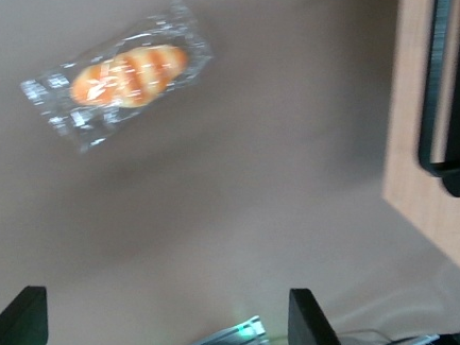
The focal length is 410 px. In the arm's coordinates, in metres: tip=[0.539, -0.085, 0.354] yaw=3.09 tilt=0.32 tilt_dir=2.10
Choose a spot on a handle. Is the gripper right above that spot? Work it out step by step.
Handle: pixel (458, 52)
Where the gripper would land: (128, 67)
Gap right in the image ≈ 0.225 m
Gap up in the image ≈ 0.051 m
Image right, in the arm's axes = (cos(yaw), sin(yaw)) = (cos(3.09), sin(3.09)) = (-0.999, 0.052)
Image up, in the arm's axes = (-sin(yaw), cos(yaw)) = (-0.052, -0.999)
Move = gap right * image right + gap up * image up = 0.225 * (-0.999, 0.052) + 0.051 * (-0.052, -0.999) = (-0.227, -0.039) m
Goal = tip + move = (0.539, -0.085) + (-0.227, -0.039) = (0.312, -0.124) m
Length of the move = sqrt((-0.227)^2 + (-0.039)^2) = 0.230 m
Lined up (within 0.02 m)? 0.230 >= 0.02, so no
